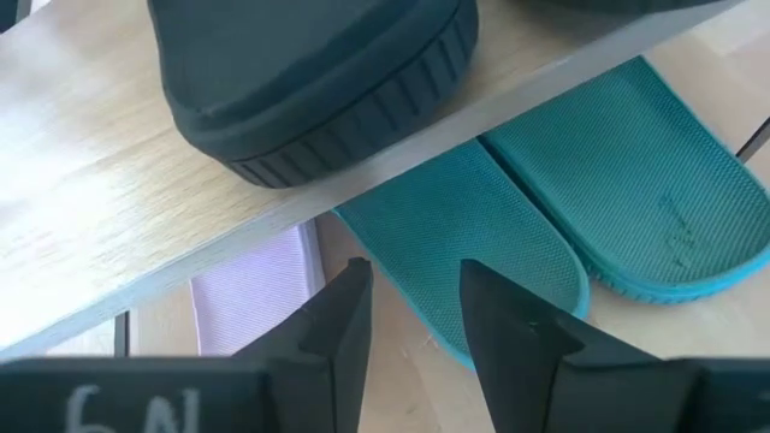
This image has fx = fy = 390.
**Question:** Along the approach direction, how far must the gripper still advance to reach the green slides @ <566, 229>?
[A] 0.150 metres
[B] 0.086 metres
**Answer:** B

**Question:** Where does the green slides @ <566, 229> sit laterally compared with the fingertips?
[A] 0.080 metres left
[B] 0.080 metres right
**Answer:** B

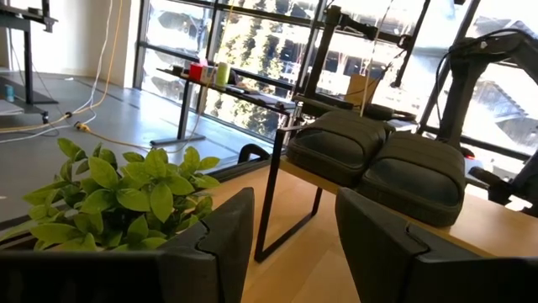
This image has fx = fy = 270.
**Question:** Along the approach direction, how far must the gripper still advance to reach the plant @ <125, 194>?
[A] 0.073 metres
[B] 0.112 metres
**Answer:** A

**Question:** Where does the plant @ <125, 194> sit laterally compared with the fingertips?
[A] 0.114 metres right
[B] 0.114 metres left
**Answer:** B

